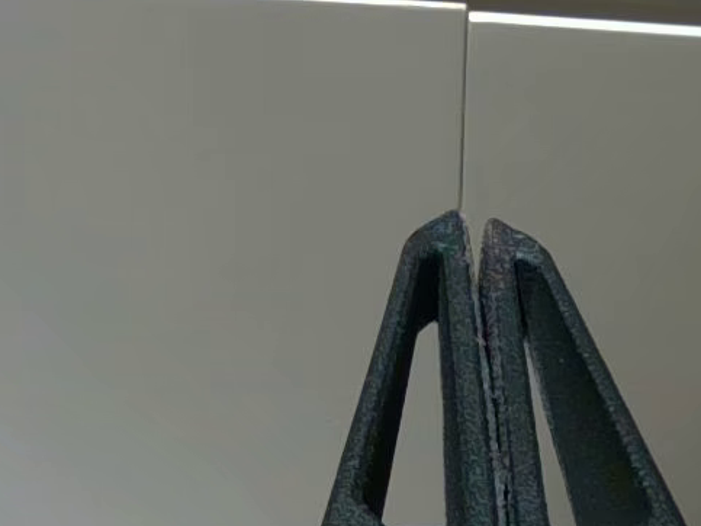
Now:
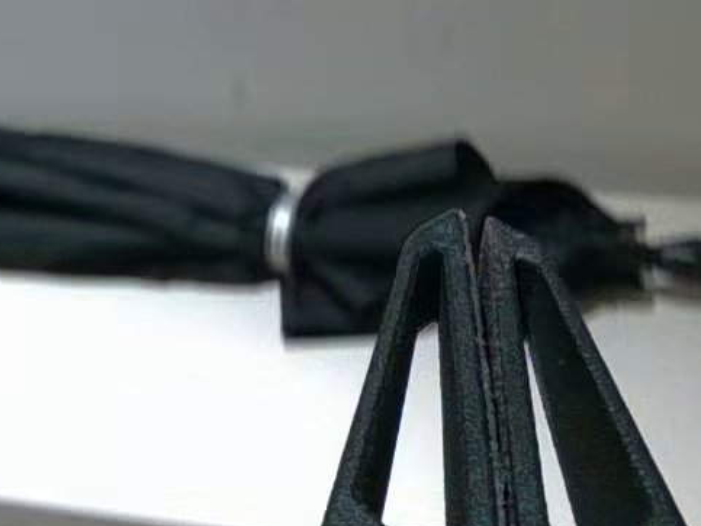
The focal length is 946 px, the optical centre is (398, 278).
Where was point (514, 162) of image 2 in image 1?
out of view
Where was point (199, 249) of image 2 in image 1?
out of view
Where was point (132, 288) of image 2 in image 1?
out of view
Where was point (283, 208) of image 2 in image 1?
out of view
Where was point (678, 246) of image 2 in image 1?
out of view
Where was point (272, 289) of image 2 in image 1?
out of view
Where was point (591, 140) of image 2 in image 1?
out of view
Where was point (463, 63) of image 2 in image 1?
out of view
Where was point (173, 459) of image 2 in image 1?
out of view
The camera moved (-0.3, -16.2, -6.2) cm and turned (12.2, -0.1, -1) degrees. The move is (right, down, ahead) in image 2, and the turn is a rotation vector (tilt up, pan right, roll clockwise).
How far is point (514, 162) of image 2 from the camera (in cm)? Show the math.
Same point in image 1: out of view, so can't triangulate
Depth by eye: about 58.7 cm
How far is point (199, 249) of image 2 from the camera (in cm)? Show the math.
Same point in image 1: out of view, so can't triangulate
Depth by eye: about 47.0 cm
